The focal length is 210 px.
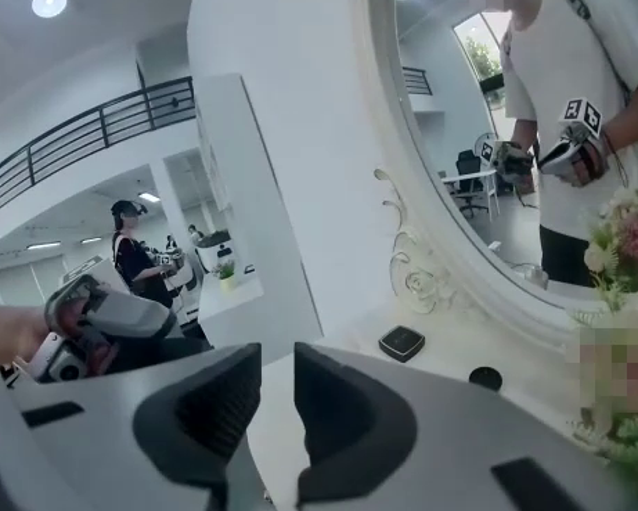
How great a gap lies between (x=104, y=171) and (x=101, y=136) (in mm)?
627

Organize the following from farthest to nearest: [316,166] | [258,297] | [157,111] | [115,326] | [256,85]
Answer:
1. [157,111]
2. [258,297]
3. [256,85]
4. [316,166]
5. [115,326]

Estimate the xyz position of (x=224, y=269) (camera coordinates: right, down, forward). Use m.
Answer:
(-0.552, 0.086, 1.147)

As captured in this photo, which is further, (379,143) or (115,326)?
(379,143)

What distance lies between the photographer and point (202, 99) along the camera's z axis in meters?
0.73

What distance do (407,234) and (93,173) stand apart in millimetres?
3653

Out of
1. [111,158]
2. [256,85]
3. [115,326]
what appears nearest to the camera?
[115,326]

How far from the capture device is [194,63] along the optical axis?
1.65m

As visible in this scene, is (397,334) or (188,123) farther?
(188,123)

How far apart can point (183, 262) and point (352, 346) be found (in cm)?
218.0

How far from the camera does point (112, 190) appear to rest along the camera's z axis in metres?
2.22

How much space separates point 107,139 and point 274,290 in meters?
3.45

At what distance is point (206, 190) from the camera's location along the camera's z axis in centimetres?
408.6

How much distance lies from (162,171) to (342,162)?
291.4 centimetres

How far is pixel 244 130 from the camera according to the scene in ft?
2.77

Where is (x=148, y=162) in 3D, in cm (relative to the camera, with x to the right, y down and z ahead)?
(-227.5, -128.1, 209.8)

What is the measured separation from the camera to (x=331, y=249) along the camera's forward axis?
735 millimetres

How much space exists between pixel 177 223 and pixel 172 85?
2.28 meters

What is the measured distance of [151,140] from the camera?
206.6 cm

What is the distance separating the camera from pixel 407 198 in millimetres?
333

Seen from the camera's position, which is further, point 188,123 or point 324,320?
point 188,123

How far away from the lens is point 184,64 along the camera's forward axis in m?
2.30

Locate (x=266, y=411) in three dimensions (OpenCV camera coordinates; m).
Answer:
(-0.097, 0.332, 0.374)
